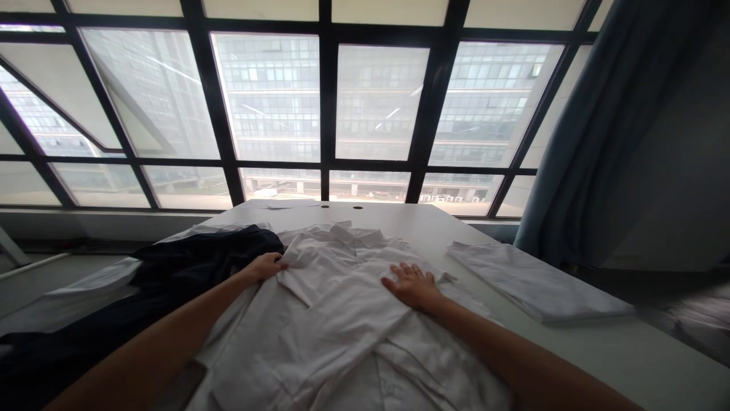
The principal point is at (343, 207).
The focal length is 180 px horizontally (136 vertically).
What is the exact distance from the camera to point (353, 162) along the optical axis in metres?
1.556

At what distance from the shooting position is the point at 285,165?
1.625m

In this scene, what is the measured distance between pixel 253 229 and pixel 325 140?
118.4 centimetres

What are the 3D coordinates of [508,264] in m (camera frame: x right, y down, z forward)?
(0.478, 0.221, 0.528)

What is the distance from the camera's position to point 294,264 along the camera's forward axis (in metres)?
0.491

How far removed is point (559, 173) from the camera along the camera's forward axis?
1.482 meters

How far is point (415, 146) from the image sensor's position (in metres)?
1.524

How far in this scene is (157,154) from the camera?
180.7 centimetres

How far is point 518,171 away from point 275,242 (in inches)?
87.24

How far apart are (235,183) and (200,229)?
116.0 centimetres

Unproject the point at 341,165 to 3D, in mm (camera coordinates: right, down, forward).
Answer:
(-20, -477, 1567)

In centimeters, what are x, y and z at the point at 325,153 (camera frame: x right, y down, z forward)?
(-14.6, -59.1, 151.4)

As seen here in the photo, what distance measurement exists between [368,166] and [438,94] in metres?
0.858

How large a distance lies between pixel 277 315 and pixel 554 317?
0.532m

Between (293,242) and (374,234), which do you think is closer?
(293,242)

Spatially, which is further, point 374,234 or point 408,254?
point 374,234

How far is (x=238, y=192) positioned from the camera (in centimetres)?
175.0

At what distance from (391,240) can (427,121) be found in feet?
4.666

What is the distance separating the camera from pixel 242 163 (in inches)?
59.88

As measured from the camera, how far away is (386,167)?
5.286 feet
